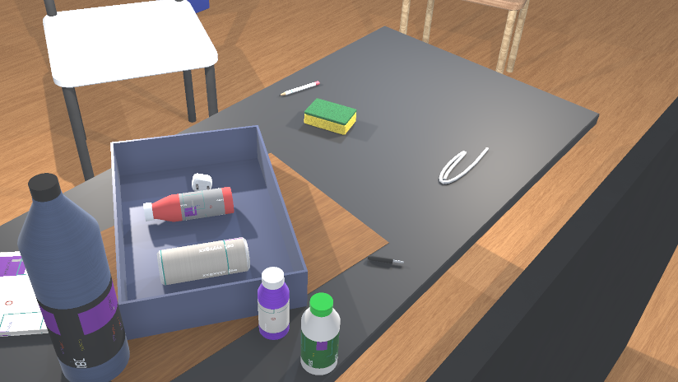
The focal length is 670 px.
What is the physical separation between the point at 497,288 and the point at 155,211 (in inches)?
43.36

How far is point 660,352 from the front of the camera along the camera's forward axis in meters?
1.736

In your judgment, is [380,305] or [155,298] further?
[380,305]

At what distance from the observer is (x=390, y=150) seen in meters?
1.332

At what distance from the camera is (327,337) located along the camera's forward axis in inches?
34.33

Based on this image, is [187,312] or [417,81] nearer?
[187,312]

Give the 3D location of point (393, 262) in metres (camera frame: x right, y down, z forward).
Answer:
(0.089, 0.115, 1.089)

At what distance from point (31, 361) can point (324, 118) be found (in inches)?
27.44

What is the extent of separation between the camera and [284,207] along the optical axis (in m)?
1.071

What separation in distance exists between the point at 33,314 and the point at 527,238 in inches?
58.29

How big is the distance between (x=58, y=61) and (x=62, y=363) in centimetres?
118.1

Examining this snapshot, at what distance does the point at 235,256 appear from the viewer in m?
1.021

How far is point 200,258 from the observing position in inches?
39.73

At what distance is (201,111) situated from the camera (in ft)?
8.206

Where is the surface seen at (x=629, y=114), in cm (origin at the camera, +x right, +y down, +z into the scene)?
(114.1, -29.9, 262.6)

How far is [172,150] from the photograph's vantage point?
48.12 inches

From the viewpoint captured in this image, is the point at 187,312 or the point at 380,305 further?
the point at 380,305

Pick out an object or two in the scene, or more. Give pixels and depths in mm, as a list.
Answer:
- sponge [330,116]: 1361 mm
- bottle [191,205]: 1116 mm
- plug [202,182]: 1163 mm
